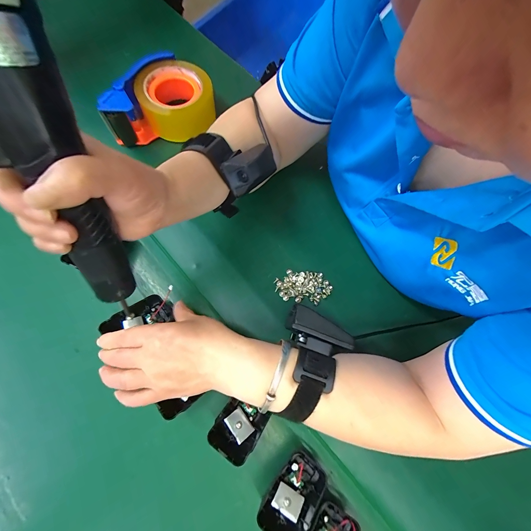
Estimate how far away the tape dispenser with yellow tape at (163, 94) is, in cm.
37.0
